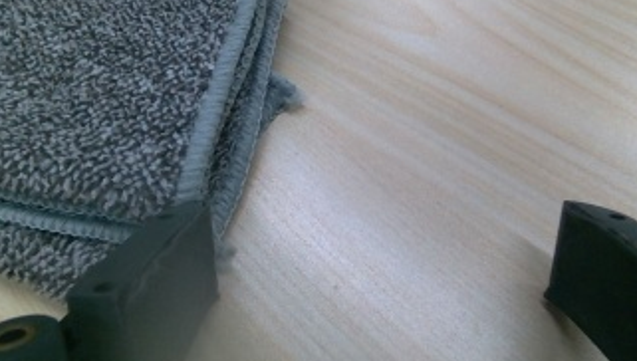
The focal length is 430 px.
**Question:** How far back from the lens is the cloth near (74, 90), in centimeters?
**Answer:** approx. 10.7 cm

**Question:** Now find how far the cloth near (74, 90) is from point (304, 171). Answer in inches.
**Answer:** approx. 2.3 in

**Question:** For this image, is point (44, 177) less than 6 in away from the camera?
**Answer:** yes

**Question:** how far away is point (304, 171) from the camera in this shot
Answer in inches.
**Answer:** approx. 4.7 in

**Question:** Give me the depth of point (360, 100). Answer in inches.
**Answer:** approx. 5.2 in

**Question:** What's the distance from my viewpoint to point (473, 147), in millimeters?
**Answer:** approx. 120 mm

